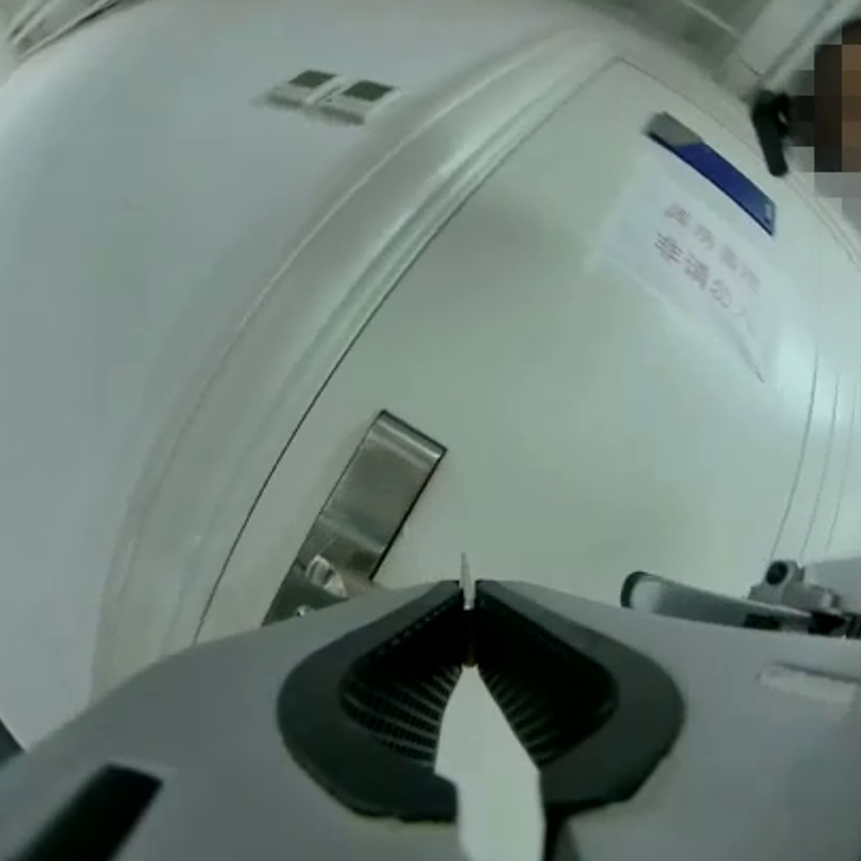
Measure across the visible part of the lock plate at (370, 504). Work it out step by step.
Physical span: about 6.9 cm
Edge pixels: (320, 512), (388, 552)
Span in the image = sqrt((388 - 320)^2 + (552 - 512)^2) = 79 px
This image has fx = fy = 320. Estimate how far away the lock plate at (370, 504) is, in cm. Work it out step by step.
Depth = focal length * physical span / span in the image = 320 * 6.9 / 79 = 27.9 cm
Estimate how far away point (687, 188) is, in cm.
35.8
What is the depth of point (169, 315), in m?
0.266
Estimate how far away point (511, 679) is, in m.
0.085
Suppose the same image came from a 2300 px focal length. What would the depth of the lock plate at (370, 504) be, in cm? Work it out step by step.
Depth = focal length * physical span / span in the image = 2300 * 6.9 / 79 = 200.9 cm
